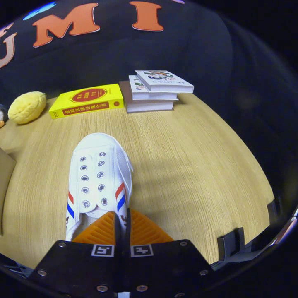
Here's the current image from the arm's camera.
Prompt: Identify the one closer to the camera: the wooden table at x=185, y=165 or the yellow plush at x=27, y=107.
Response: The wooden table.

Prompt: distance from camera to the yellow book at x=86, y=100? Report lengths in cm.
Response: 39.9 cm.

Prompt: how far is it the white canvas shoe at x=99, y=174 to the yellow book at x=86, y=100
Report lengths in cm.
Response: 37.1 cm.

Prompt: Quick one: the white canvas shoe at x=99, y=174 or point x=11, y=174, which is farther out from the camera?
Response: Point x=11, y=174.

Prompt: Compute the depth of point x=43, y=140 in camera coordinates. Report lengths in cm.
Response: 30.6 cm.

Prompt: Answer this for the image: point x=52, y=201 closer to the camera than point x=209, y=100? Answer yes or no.
Response: Yes.

Prompt: Which is closer to where the photo was taken from, point x=39, y=169 or point x=120, y=125?
Response: Point x=39, y=169.

